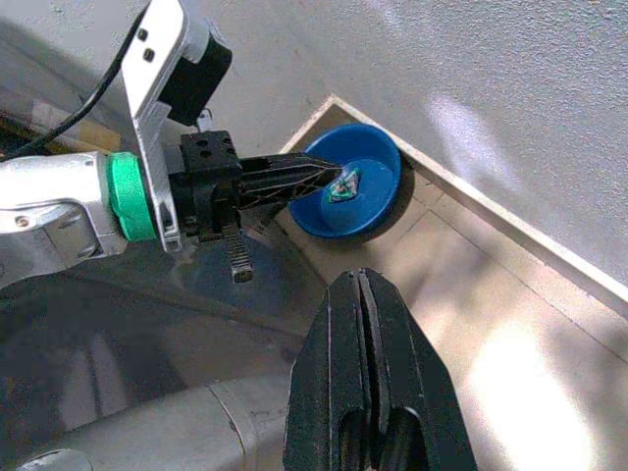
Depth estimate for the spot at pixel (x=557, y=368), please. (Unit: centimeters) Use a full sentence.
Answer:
Measured from the camera, the spot at pixel (x=557, y=368) is 68.1 cm away.
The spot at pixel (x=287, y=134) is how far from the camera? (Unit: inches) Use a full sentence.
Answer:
The spot at pixel (x=287, y=134) is at a depth of 42.2 in.
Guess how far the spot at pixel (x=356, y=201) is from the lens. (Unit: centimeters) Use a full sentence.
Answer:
The spot at pixel (x=356, y=201) is at a depth of 100.8 cm.
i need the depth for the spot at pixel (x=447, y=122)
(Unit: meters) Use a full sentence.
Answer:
The range from the camera to the spot at pixel (x=447, y=122) is 0.576 m.
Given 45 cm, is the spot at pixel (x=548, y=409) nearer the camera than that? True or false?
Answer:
false
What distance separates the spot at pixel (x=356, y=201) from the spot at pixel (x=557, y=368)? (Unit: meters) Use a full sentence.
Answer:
The real-world distance between the spot at pixel (x=356, y=201) and the spot at pixel (x=557, y=368) is approximately 0.552 m.
